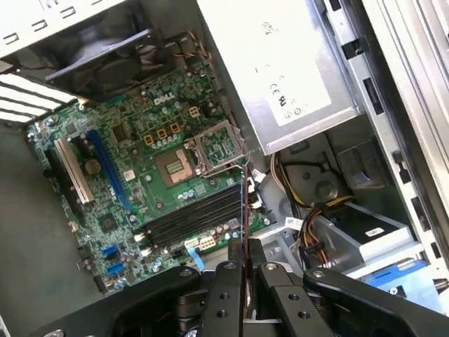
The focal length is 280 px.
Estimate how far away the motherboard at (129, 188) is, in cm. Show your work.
Actual span ≈ 24.9 cm
Opposite edges: (64, 210), (244, 150)
Span in the image = √((244 − 64)² + (210 − 150)²) = 190 px
Distance from the camera = focal length × actual span ÷ span in the image = 280 × 24.9 ÷ 190 = 36.7 cm
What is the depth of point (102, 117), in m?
0.353
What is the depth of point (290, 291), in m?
0.094
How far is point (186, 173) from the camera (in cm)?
35.2
